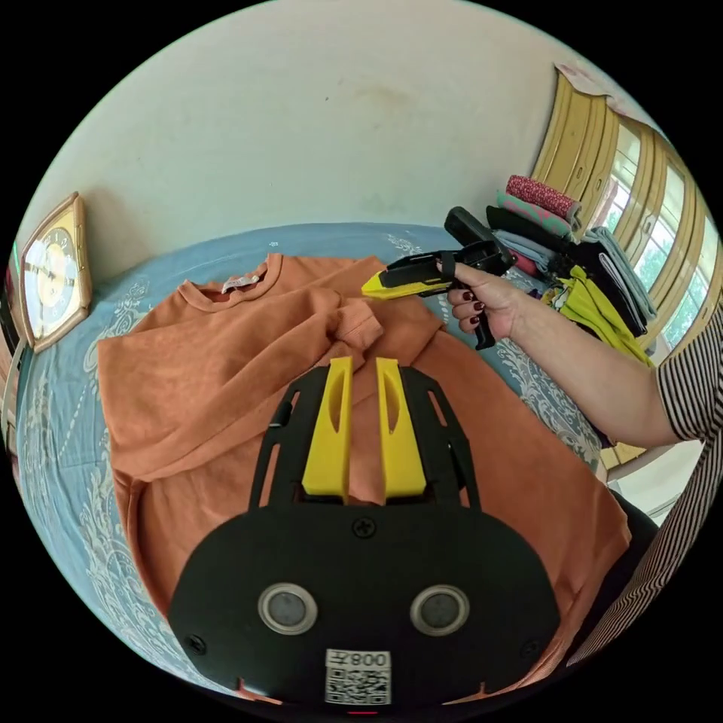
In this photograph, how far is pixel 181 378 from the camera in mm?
243

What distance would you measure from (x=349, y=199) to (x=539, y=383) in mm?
835

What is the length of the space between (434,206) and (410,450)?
115.4 cm

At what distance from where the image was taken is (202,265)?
1.311 feet

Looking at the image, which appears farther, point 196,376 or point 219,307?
point 219,307

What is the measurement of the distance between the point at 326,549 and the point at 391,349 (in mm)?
305

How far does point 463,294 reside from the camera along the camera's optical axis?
23.0cm

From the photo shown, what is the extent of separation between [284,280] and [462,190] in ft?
3.54

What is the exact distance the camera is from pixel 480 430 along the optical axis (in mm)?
277

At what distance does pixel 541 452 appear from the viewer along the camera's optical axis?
0.879 feet

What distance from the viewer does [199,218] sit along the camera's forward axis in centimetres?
42.0

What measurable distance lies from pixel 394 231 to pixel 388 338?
1.953 feet

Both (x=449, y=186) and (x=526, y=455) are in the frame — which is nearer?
(x=526, y=455)

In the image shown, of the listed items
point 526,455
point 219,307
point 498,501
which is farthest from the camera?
point 219,307

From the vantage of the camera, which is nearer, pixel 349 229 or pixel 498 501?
pixel 498 501

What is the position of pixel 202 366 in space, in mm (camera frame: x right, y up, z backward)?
(-238, 4, -258)

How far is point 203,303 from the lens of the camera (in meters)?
0.32

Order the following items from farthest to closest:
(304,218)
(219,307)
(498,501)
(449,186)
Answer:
(449,186) > (304,218) > (219,307) > (498,501)

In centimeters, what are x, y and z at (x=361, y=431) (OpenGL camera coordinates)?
(-0.4, -7.6, -25.2)

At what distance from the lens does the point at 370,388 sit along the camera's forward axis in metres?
0.29

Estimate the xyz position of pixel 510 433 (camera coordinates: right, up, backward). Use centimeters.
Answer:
(23.1, -10.2, -28.1)

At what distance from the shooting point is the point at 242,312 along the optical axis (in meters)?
0.31
